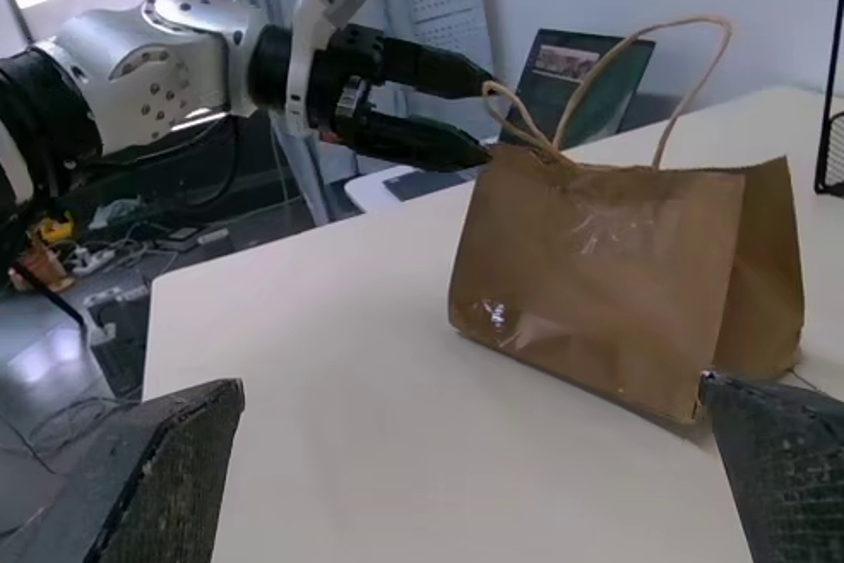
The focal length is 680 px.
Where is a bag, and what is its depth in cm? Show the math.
Pixel: (629, 281)
Endpoints: (460, 243), (793, 209)
Size in the image = sqrt((793 - 460)^2 + (243 - 209)^2) = 335 px
Real size ≈ 19.9 cm
Depth = focal length * real size / size in the image = 680 * 19.9 / 335 = 40.4 cm
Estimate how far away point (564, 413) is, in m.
0.394
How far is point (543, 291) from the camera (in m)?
0.417
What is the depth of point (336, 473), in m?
0.391
